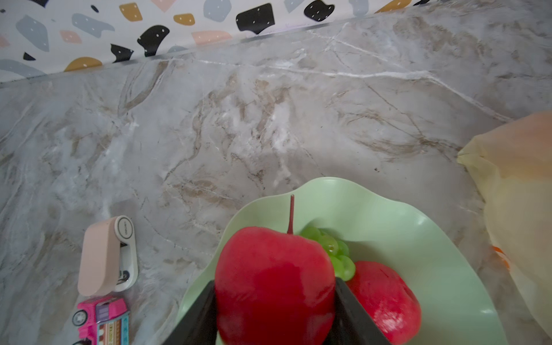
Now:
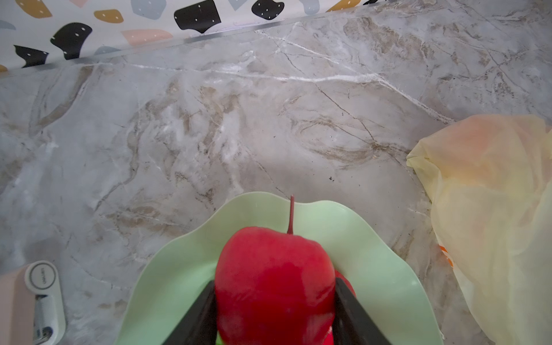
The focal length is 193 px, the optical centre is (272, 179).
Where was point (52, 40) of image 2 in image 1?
[138, 40]
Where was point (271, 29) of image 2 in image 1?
[321, 29]
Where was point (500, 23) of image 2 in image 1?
out of view
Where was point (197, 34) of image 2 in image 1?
[253, 35]
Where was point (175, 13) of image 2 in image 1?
[237, 16]
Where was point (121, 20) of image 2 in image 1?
[193, 22]
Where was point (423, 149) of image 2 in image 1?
[478, 146]
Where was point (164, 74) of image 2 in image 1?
[225, 68]
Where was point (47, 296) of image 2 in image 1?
[126, 245]
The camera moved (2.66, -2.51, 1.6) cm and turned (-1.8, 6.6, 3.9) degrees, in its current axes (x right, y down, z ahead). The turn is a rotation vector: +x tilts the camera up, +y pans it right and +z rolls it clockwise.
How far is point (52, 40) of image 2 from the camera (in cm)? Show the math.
Match in image 1: (138, 40)
Lens distortion: small, but non-square pixels can throw off triangulation
Depth ≈ 22.1 cm
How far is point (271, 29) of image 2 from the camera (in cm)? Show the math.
Match in image 1: (321, 29)
Lens distortion: small, but non-square pixels can throw off triangulation
Depth ≈ 27.0 cm
